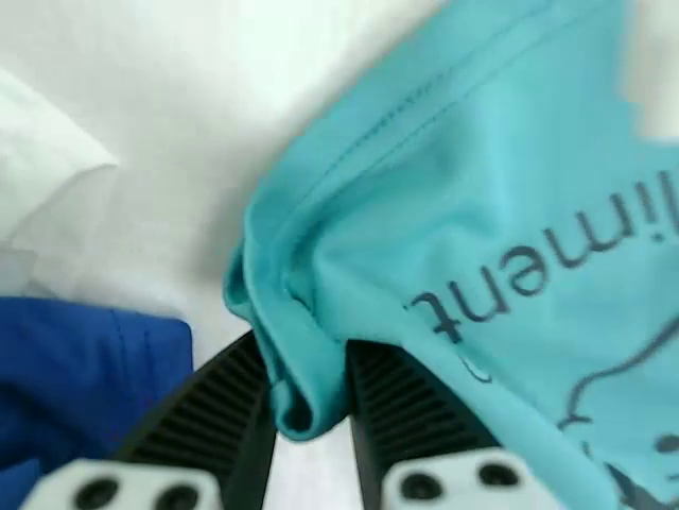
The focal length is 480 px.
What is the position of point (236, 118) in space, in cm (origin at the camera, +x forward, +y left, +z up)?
(11.7, 2.5, 3.3)

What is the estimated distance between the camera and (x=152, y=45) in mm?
111

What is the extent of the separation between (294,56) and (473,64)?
4.1 centimetres

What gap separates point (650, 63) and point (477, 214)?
0.05 meters

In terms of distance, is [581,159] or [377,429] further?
[581,159]

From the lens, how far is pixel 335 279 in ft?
0.39

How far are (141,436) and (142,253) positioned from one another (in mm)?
60

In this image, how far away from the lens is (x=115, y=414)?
12.3 centimetres

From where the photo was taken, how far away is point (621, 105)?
109 mm

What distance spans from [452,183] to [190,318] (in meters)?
0.08

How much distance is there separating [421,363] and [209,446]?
4.8 cm

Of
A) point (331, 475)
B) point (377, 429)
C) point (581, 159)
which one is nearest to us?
point (377, 429)

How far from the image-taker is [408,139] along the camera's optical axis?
0.367ft

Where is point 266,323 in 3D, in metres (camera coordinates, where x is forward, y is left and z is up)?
(0.110, 0.017, -0.016)

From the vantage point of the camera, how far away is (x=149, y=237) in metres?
0.13

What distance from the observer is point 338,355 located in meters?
0.12

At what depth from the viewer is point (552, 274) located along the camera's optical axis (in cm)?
12.4

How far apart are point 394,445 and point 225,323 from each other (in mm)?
71

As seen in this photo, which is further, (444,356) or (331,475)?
(331,475)

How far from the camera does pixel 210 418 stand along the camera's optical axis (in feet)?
0.30

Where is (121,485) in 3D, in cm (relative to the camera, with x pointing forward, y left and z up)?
(7.1, 3.2, -3.4)

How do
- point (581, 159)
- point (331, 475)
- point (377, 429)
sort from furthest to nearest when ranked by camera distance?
point (331, 475)
point (581, 159)
point (377, 429)

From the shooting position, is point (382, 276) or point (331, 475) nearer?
point (382, 276)
